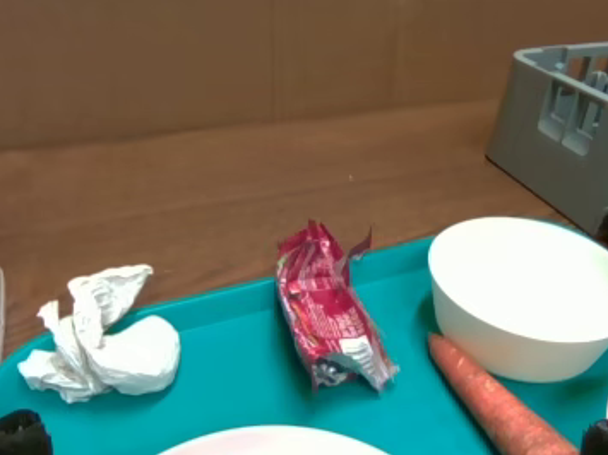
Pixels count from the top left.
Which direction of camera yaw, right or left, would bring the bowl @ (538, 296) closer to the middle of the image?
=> right
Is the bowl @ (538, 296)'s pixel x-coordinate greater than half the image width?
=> yes
